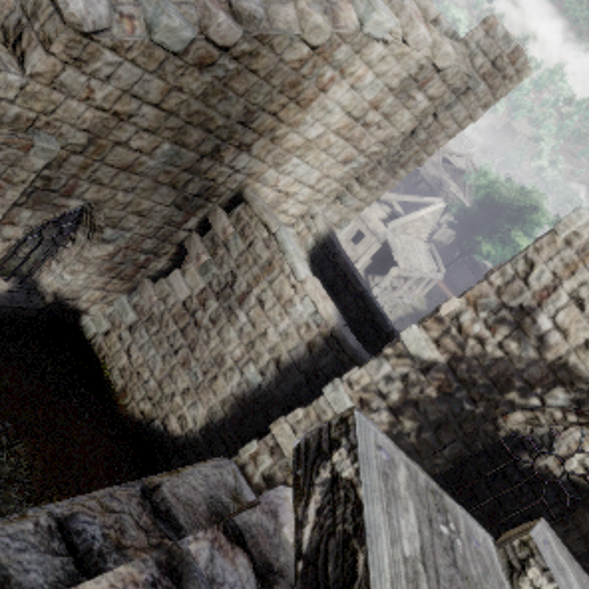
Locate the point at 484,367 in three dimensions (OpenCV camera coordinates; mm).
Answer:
(3013, 1197, 10146)

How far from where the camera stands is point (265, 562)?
1949 mm

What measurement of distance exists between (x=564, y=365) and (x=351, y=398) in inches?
138

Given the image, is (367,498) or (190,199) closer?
(367,498)

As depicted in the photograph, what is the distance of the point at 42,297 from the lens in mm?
14263

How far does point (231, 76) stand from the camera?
38.0 feet

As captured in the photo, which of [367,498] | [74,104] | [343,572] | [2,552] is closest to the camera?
[343,572]

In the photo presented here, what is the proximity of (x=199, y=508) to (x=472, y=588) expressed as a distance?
1.39 m

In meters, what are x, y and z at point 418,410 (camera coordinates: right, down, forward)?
(2.07, 1.99, 10.56)

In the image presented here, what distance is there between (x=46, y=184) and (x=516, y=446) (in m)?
11.7

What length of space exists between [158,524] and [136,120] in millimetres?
10070

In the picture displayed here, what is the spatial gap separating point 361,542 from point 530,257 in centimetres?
972

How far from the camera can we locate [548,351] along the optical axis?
9.73 m

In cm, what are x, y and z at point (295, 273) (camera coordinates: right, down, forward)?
(1, -37, 1333)

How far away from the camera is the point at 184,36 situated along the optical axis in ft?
33.5

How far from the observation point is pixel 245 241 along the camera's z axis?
14.0m

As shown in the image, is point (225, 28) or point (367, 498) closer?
point (367, 498)

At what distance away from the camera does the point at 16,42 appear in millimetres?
9549

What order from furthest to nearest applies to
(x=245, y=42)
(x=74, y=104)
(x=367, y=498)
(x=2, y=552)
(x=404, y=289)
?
(x=404, y=289) → (x=245, y=42) → (x=74, y=104) → (x=2, y=552) → (x=367, y=498)

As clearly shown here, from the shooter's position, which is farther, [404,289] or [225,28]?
[404,289]

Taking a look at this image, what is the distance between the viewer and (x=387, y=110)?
49.1 feet

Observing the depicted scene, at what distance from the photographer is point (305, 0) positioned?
38.1 feet

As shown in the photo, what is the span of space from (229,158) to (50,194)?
3.74 m
